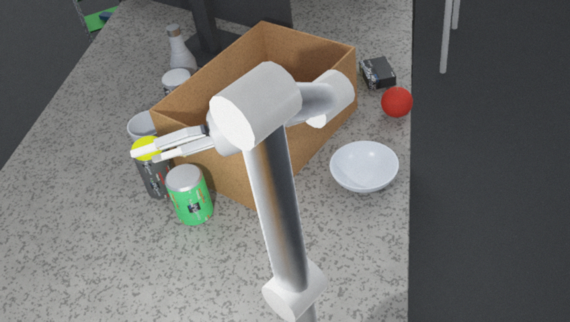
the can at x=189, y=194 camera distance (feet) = 3.6
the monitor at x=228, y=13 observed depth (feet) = 4.8
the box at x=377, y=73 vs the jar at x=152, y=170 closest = jar
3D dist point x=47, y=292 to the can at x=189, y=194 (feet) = 1.1
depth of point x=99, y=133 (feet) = 4.6
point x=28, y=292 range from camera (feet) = 3.5
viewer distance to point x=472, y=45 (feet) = 9.0
